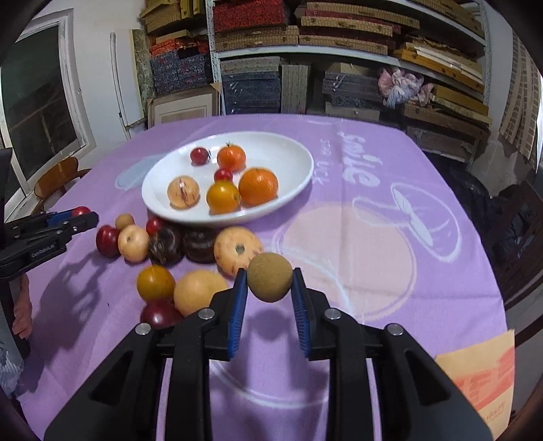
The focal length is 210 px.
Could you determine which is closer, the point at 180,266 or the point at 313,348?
the point at 313,348

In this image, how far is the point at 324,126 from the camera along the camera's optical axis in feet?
1.703

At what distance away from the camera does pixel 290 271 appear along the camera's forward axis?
116 millimetres

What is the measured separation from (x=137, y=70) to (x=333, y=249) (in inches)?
72.70

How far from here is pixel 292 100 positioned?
46.93 inches

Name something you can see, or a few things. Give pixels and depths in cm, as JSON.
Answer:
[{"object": "small round brown fruit", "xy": [269, 281], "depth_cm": 11.2}, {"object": "yellow tomato", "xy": [155, 282], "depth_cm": 15.8}, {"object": "dark red plum", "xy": [157, 313], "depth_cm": 13.4}]

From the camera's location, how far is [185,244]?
0.204 metres

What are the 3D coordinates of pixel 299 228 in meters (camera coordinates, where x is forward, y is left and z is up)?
(0.241, -0.036, -0.006)

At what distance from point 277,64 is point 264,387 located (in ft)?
4.775

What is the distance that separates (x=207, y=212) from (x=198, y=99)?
1.315 m

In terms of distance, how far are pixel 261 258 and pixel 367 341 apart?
75 mm

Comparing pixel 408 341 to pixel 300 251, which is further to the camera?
pixel 300 251

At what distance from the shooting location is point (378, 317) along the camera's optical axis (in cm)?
15.6

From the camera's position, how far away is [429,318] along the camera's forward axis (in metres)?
0.143

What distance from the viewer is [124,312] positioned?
164mm

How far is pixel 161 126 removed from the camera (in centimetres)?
68.4

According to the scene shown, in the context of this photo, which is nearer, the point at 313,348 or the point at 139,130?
the point at 313,348

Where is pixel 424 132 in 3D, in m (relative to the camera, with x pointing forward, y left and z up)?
(0.927, -0.963, 0.566)
